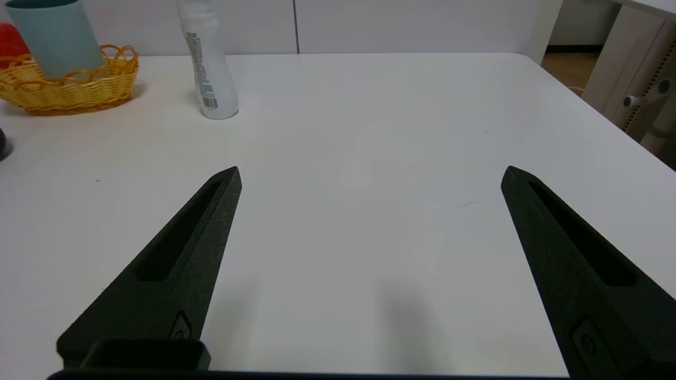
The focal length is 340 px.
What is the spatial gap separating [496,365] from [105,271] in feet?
0.84

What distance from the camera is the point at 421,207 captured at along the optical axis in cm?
28.3

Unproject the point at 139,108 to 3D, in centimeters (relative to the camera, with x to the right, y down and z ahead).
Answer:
(-26.2, -10.9, 44.3)

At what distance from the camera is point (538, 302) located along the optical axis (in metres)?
0.21

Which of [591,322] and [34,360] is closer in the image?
[591,322]

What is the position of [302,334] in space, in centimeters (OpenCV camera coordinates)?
(-2.2, 8.3, 19.8)

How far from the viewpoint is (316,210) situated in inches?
11.11

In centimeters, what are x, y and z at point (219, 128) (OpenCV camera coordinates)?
(-14.1, -7.4, 39.8)

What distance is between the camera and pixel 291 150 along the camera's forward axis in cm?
35.8

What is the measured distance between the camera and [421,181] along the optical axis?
31.0 cm

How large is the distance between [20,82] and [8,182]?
19.0cm

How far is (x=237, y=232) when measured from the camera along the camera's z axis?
26.3 cm

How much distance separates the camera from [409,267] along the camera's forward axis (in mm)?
234

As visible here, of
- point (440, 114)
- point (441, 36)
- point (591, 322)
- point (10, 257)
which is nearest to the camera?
point (591, 322)

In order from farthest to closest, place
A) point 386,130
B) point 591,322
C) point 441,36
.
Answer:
point 441,36 > point 386,130 > point 591,322

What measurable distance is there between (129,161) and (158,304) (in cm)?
33.8

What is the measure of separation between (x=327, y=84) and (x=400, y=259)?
334 mm

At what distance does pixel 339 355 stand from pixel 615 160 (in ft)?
1.09

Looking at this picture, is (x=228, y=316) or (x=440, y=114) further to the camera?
(x=440, y=114)

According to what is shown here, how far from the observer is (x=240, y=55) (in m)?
0.61

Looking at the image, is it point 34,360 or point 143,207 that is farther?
point 143,207

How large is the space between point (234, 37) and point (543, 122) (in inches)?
19.87

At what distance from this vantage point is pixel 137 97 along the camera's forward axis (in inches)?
18.54
